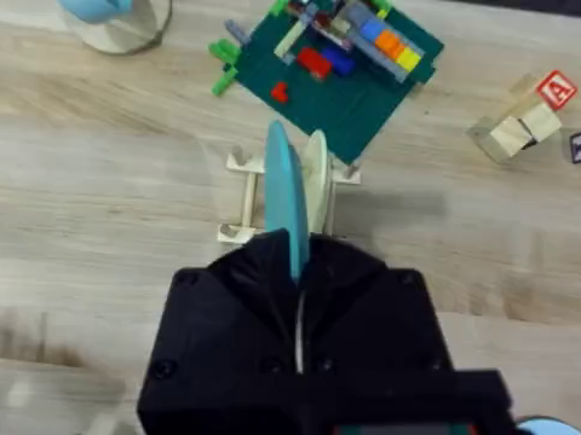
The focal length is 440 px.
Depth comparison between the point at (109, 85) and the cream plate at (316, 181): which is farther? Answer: the point at (109, 85)
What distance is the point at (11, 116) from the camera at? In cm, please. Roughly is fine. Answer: 43 centimeters
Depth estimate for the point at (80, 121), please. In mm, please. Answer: 432 millimeters
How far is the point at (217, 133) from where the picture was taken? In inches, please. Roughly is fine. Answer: 17 inches
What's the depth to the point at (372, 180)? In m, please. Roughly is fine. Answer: 0.43 meters
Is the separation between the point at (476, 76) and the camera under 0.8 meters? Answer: yes
